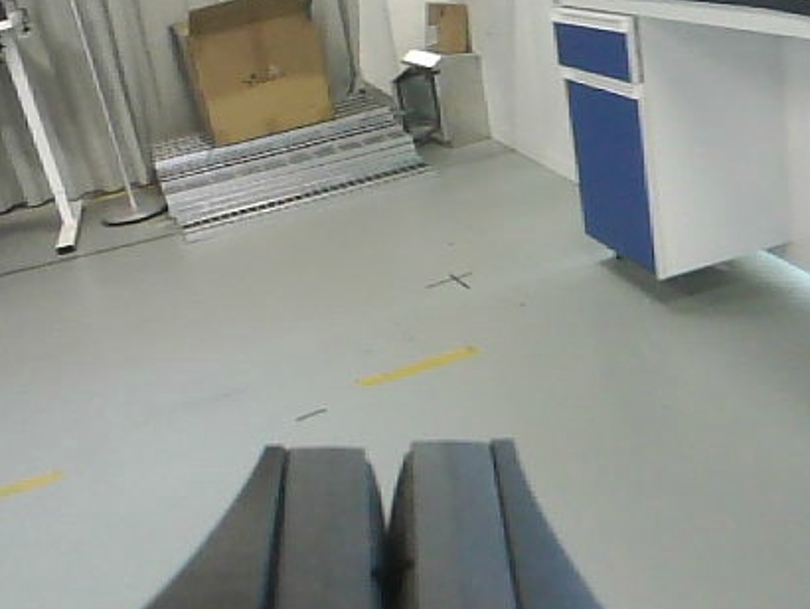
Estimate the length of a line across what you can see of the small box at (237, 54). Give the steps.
Real size ≈ 51.3 cm
Endpoints: (187, 67), (318, 35)
Size in the image = sqrt((318 - 187)^2 + (67 - 35)^2) = 135 px
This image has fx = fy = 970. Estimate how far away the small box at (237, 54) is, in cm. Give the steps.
Depth = focal length * real size / size in the image = 970 * 51.3 / 135 = 368.6 cm
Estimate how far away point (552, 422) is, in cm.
189.8
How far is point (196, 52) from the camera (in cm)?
364.5
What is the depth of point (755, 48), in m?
2.068
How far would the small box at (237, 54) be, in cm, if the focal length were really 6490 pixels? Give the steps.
Depth = focal length * real size / size in the image = 6490 * 51.3 / 135 = 2466.2 cm
